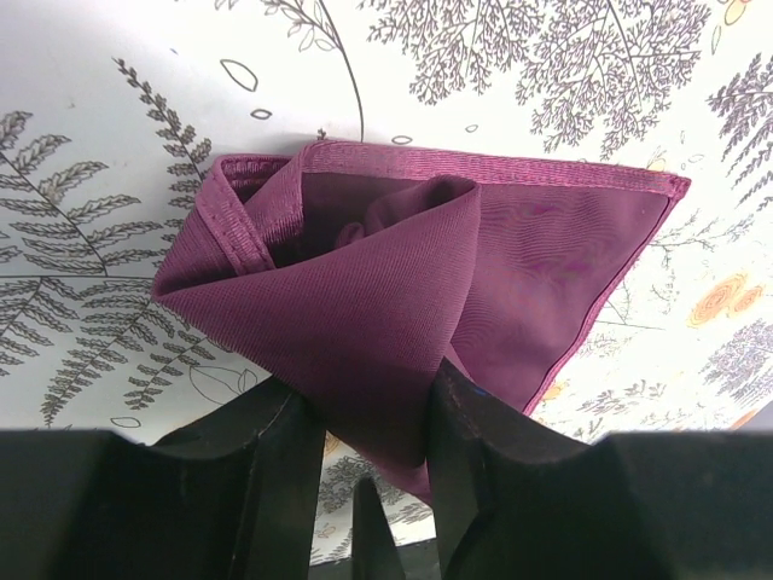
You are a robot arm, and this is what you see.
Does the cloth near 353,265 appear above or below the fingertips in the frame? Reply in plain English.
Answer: In the frame, the cloth near 353,265 is above the fingertips.
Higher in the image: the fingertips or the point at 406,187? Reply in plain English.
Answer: In the image, the point at 406,187 appears higher than the fingertips.
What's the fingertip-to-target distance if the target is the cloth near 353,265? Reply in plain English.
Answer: My estimate: 54 mm.
